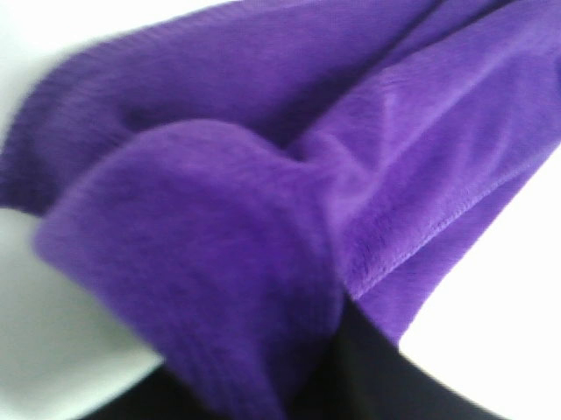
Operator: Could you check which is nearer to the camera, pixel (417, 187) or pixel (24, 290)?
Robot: pixel (24, 290)
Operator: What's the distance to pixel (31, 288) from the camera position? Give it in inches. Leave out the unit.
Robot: 3.6
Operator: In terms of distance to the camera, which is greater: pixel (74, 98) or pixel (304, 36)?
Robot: pixel (304, 36)
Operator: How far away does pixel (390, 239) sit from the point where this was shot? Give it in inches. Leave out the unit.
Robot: 5.9
